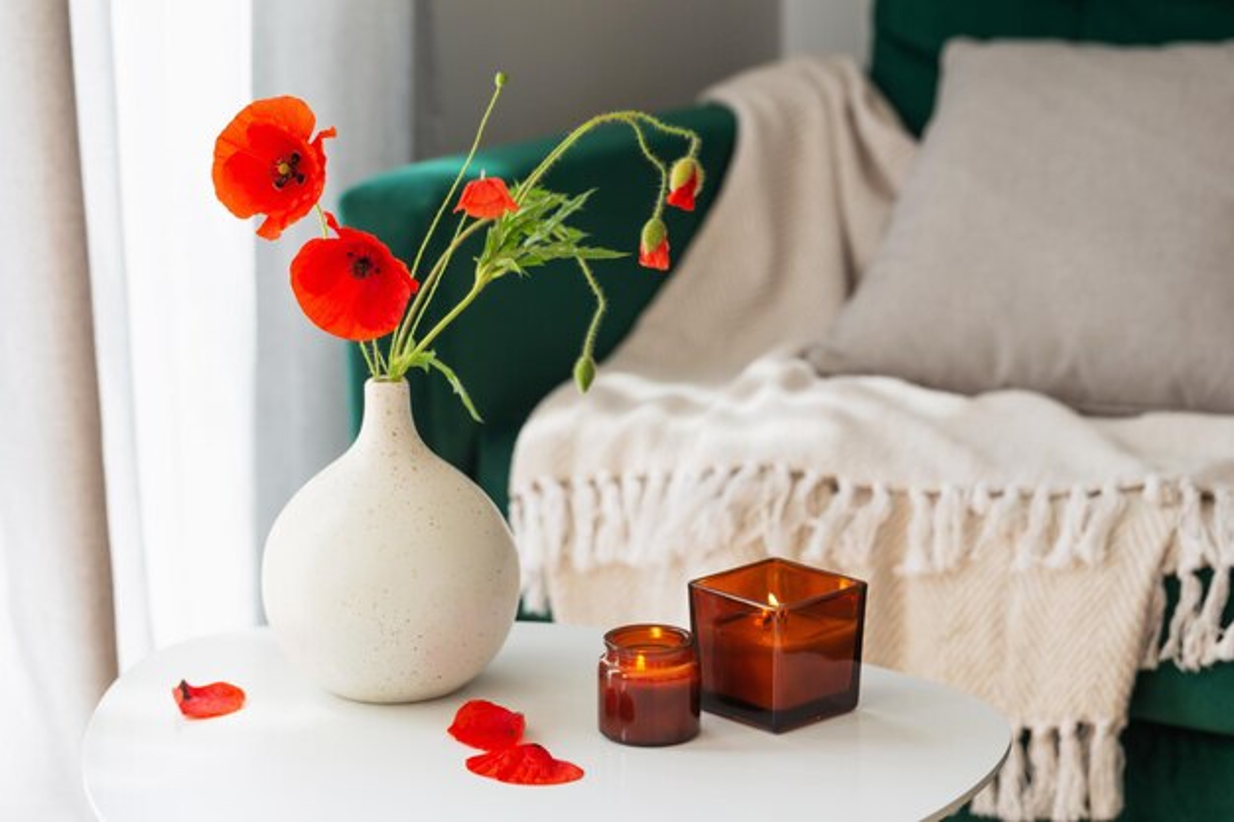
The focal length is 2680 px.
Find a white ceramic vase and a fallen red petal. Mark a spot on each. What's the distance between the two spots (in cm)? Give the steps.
White ceramic vase: at (389, 566), depth ≈ 163.0 cm
Fallen red petal: at (525, 765), depth ≈ 155.6 cm
Offset across the image ≈ 14.0 cm
Depth offset = 163.0 - 155.6 = 7.4 cm
Distance = √(offset across the image² + depth offset²) = √(14.0² + 7.4²) = 15.8 cm
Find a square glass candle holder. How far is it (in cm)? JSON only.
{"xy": [779, 643], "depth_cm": 160.6}
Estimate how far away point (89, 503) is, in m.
2.201
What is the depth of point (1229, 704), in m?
2.014
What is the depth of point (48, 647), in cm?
219.8
